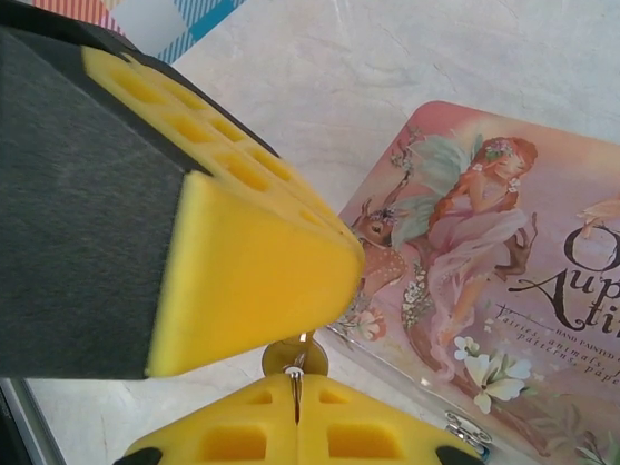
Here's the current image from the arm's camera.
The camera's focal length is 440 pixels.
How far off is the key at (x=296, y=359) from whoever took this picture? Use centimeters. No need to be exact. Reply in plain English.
Along the camera's viewing axis, the key at (x=296, y=359) is 10 centimeters out.
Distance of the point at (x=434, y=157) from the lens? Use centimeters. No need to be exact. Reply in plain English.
Relative to the camera, the point at (x=434, y=157) sits at a depth of 29 centimeters.
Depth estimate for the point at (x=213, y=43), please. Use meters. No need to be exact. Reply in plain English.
Looking through the camera, the point at (x=213, y=43) is about 0.59 meters away.
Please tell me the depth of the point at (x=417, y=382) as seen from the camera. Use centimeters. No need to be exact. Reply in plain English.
The point at (x=417, y=382) has a depth from the camera of 22 centimeters.
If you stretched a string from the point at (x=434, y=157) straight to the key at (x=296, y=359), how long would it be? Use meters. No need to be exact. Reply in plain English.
Measured in 3D, the distance from the point at (x=434, y=157) to the key at (x=296, y=359) is 0.22 meters.
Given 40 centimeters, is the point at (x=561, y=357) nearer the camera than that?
yep
